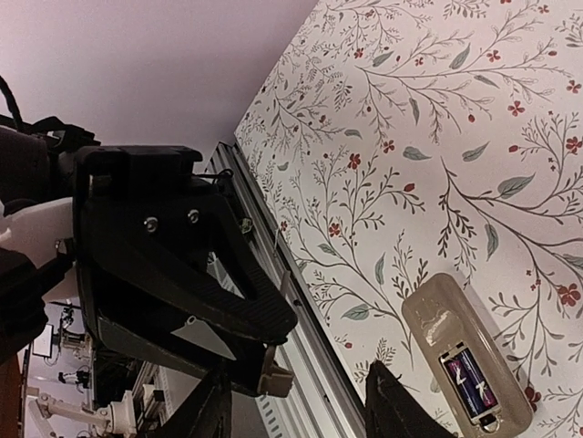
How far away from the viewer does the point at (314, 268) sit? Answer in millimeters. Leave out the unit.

338

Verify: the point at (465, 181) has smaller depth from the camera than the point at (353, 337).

Yes.

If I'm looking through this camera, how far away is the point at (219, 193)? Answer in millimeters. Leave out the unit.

149

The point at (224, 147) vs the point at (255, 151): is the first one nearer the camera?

No.

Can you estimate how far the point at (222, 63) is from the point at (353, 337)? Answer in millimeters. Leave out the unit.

560

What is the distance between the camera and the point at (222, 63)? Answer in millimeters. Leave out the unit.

574

